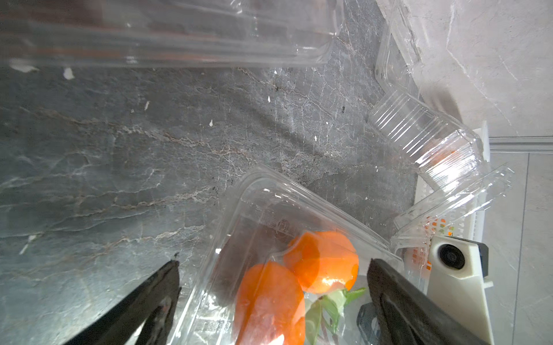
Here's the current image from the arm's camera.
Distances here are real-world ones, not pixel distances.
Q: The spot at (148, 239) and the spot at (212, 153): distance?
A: 6 centimetres
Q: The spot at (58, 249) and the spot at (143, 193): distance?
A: 4 centimetres
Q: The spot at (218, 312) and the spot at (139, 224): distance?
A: 9 centimetres
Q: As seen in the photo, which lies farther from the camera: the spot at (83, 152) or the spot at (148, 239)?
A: the spot at (148, 239)
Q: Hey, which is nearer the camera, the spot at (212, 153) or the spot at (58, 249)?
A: the spot at (58, 249)
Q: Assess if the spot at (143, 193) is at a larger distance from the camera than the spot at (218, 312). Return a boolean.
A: false
